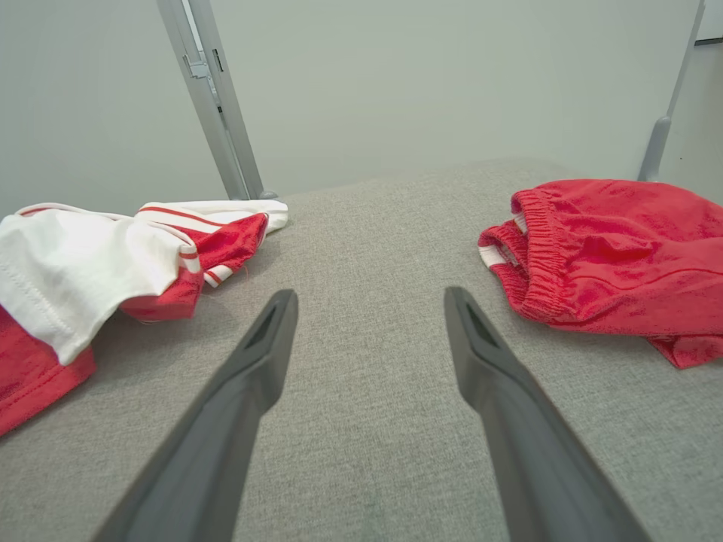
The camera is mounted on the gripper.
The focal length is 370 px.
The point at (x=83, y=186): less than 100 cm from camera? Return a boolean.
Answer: true
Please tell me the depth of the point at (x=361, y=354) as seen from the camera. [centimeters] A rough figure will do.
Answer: 21 cm
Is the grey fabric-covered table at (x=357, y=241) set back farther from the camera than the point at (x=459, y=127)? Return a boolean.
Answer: false
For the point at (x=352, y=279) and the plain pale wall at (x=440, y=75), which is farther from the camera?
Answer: the plain pale wall at (x=440, y=75)
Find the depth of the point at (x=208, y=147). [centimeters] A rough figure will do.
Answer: 64 cm
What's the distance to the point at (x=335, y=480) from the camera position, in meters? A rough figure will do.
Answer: 0.16 m
